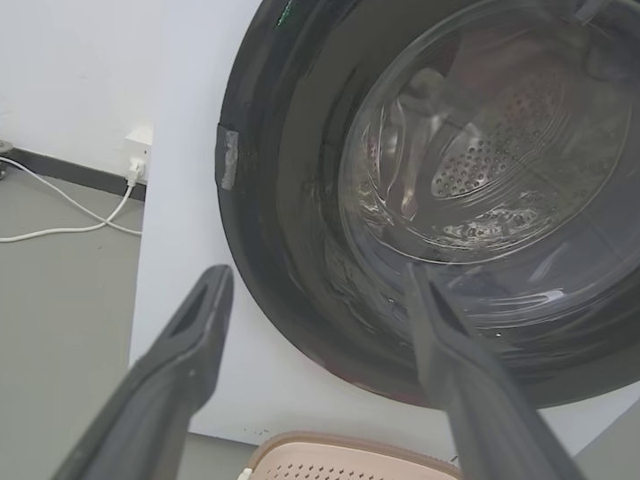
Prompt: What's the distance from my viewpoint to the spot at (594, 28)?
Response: Around 329 mm

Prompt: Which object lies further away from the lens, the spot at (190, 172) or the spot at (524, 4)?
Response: The spot at (190, 172)

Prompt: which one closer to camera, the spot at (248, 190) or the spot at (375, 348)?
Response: The spot at (248, 190)

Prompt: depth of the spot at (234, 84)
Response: Around 315 mm

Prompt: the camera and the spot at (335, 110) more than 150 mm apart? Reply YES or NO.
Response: YES

